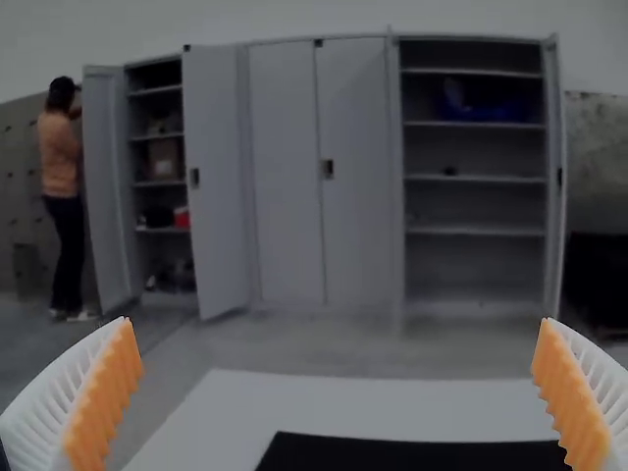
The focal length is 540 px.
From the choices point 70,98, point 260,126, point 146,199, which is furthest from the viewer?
point 146,199

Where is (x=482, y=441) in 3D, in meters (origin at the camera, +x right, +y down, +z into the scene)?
(0.226, 0.316, 0.796)

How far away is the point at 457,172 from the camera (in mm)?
3560

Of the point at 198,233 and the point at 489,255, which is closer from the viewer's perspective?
the point at 198,233

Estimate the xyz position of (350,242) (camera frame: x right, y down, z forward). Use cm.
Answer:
(5.4, -1.5, 351.8)

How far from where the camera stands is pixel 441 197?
147.09 inches

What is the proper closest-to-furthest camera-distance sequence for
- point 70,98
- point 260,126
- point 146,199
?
point 70,98
point 260,126
point 146,199

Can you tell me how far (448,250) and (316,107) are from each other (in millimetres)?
1378

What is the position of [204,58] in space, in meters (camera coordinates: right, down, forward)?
(-0.871, -1.180, 3.140)

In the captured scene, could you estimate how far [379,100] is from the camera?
329.1 cm

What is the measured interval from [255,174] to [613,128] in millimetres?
2650

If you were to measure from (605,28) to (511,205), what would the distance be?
1600 millimetres

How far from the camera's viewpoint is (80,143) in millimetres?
3182

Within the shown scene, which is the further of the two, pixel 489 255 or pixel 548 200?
pixel 489 255

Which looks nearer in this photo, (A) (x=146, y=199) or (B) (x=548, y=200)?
(B) (x=548, y=200)

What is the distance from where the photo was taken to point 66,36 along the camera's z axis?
3.708 meters

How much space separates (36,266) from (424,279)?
10.504 ft

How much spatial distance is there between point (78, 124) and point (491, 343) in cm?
302.5

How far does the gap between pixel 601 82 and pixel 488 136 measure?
102.2 cm

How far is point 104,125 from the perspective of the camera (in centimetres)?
331.3

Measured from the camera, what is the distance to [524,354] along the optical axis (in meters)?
2.814

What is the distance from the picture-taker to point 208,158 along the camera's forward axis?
3278mm

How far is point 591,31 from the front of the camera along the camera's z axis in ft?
10.855
